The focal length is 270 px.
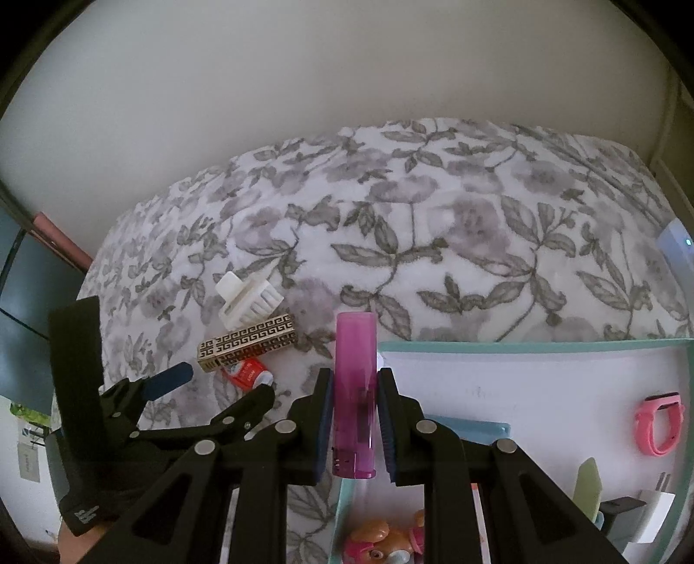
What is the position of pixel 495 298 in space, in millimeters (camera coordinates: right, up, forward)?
(104, 5, 174)

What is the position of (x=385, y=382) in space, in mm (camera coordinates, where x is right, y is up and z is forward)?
(14, -32, 109)

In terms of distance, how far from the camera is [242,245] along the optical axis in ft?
0.857

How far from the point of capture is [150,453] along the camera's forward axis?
92mm

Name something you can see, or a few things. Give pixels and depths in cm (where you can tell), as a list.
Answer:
- teal-rimmed tray (521, 346): 13.1 cm
- pink band (659, 423)
- translucent pink lighter (354, 391): 11.6 cm

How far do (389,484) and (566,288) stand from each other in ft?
0.631

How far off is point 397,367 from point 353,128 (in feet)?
1.080

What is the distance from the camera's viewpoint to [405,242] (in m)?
0.209

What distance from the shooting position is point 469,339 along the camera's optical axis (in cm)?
17.0

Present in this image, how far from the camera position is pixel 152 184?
48.4 centimetres

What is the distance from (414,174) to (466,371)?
0.198m

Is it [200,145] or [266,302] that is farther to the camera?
[200,145]

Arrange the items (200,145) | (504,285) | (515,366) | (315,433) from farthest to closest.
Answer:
(200,145) > (504,285) > (515,366) > (315,433)

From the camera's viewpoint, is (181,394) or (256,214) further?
(256,214)

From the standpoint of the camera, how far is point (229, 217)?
1.006 ft

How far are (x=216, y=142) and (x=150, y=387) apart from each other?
1.495ft

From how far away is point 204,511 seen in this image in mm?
43

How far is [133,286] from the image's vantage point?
333 mm
